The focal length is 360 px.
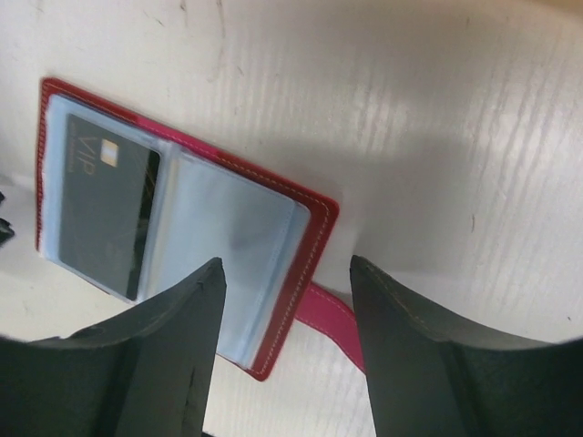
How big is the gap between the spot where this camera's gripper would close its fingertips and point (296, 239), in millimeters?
11

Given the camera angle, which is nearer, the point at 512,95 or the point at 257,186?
the point at 512,95

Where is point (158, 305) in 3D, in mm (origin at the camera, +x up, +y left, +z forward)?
(-22, 35, 93)

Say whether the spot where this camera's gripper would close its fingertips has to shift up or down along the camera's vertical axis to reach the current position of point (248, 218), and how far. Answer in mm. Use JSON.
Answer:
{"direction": "up", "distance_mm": 20}

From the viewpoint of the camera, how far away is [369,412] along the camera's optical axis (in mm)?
172

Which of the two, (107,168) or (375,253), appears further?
(107,168)

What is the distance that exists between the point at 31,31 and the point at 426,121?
0.188 metres

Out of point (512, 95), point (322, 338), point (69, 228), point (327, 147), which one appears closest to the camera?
point (512, 95)

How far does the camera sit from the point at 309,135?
5.55 inches

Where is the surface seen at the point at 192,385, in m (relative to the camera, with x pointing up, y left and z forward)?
(-0.045, 0.028, 0.099)

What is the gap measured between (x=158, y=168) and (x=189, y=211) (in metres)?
0.024

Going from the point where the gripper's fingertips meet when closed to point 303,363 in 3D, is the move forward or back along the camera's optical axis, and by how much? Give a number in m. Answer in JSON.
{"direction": "forward", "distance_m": 0.026}

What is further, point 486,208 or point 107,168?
point 107,168

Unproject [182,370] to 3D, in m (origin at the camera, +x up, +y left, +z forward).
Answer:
(-0.038, 0.028, 0.090)

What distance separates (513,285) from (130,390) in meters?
0.131

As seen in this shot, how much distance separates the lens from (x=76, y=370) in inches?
1.84

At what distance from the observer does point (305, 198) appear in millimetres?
147

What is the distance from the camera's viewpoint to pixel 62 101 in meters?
0.169

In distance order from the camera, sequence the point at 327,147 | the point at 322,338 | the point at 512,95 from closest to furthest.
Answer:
the point at 512,95
the point at 327,147
the point at 322,338

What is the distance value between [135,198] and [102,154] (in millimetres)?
26

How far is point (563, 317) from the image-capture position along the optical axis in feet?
0.424

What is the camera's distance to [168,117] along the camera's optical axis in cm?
16.0

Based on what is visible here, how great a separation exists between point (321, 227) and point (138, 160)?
8.8cm

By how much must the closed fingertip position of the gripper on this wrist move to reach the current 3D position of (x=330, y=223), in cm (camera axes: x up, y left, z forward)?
(1.7, -1.7, -0.2)

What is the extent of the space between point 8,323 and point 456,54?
32.0cm

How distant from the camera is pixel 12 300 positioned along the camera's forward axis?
24.3 cm

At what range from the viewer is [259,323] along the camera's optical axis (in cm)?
17.6
